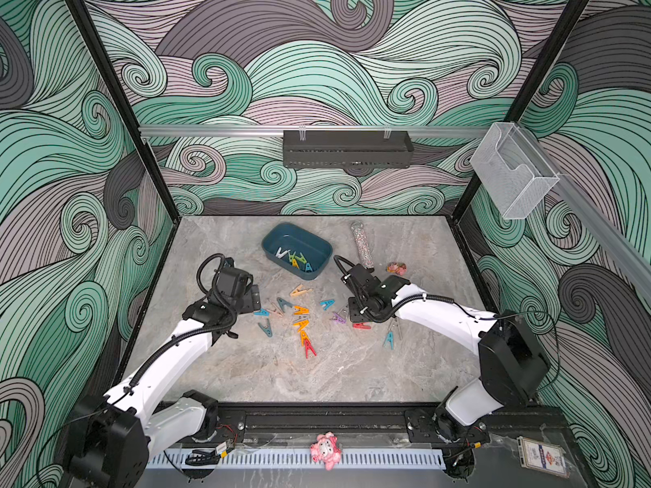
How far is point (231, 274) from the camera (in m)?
0.630
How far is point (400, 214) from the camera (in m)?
1.262
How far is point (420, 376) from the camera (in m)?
0.833
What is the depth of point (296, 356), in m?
0.869
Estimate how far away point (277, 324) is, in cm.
93.2
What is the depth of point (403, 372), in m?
0.840
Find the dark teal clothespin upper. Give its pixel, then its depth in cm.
(282, 303), 96.8 cm
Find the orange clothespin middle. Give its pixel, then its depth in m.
(301, 325), 0.924 m
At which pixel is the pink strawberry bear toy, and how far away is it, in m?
(400, 268), 1.025 m
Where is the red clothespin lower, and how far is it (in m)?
(308, 346), 0.879 m
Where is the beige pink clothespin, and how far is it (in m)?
(277, 311), 0.947 m
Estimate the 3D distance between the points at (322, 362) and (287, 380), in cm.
11.1
